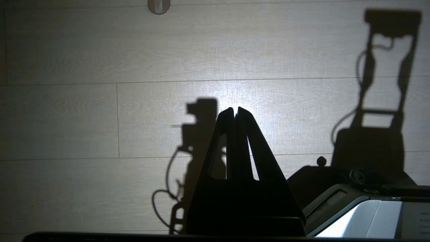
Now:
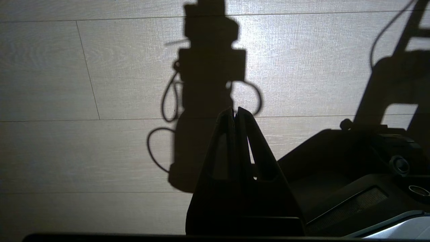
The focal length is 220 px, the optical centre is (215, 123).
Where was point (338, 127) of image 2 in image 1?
[316, 164]
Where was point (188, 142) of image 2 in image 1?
[191, 178]
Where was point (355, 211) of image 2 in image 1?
[326, 209]
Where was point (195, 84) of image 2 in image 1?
[199, 128]
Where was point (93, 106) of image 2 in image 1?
[116, 146]
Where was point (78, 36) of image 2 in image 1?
[116, 93]
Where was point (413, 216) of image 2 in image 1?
[363, 201]
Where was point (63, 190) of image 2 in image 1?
[71, 229]
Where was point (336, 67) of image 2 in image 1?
[305, 115]
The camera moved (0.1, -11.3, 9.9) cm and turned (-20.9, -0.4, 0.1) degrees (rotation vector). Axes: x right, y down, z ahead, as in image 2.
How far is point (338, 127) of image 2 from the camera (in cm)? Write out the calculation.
In image 1: (316, 164)
Lens distortion: small
Without the rotation = (316, 164) rotated by (20.9, 0.4, -0.1) degrees = (318, 83)
Parallax in y = 83 − 127 = -44 px
Pixels from centre = 83 − 123 = -40 px
Depth = (focal length × move down − pixels from centre × move ahead) ÷ parallax = (220 × (-11.3) − (-40) × 9.9) ÷ (-44) = (-2486 − (-396)) ÷ (-44) = -2090 ÷ (-44) = 47.5 cm
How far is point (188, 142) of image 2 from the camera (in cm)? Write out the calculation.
In image 1: (191, 178)
Lens distortion: small
Without the rotation = (191, 178) rotated by (20.9, 0.4, -0.1) degrees = (193, 97)
Parallax in y = 97 − 142 = -45 px
Pixels from centre = 97 − 123 = -26 px
Depth = (focal length × move down − pixels from centre × move ahead) ÷ parallax = (220 × (-11.3) − (-26) × 9.9) ÷ (-45) = (-2486 − (-257.4)) ÷ (-45) = -2228.6 ÷ (-45) = 49.5 cm
